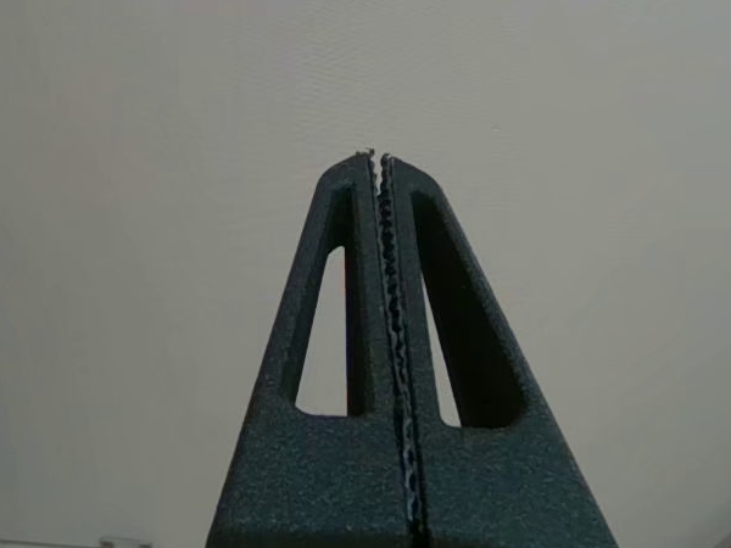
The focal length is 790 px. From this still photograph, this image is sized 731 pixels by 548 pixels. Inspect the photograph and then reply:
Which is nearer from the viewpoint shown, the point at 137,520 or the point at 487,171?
the point at 487,171

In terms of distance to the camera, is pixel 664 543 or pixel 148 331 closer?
pixel 148 331

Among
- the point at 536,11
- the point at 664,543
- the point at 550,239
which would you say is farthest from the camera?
the point at 664,543

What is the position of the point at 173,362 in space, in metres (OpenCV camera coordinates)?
(-0.162, 0.073, 0.655)

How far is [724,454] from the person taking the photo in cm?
70.6

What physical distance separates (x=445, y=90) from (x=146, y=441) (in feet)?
1.429

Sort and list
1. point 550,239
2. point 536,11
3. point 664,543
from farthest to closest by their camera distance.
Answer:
point 664,543 → point 550,239 → point 536,11

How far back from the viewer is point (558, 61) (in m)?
0.477

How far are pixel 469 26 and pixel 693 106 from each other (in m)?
0.149

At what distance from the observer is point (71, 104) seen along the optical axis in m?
0.503

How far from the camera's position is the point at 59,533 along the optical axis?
2.735 ft

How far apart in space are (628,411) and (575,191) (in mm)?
231

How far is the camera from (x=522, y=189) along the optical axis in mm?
537

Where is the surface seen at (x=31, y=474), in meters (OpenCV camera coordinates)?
(-0.333, 0.199, 0.765)

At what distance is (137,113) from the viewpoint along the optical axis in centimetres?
50.7

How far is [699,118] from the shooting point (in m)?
0.499

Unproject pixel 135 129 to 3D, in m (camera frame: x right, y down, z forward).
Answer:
(-0.156, -0.098, 0.515)

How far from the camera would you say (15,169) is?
537 mm

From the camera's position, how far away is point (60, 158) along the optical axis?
0.530 metres

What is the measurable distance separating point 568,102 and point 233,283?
10.82 inches

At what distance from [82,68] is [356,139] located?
185 millimetres

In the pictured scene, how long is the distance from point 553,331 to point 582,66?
22.1 centimetres

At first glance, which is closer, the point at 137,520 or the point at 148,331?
the point at 148,331
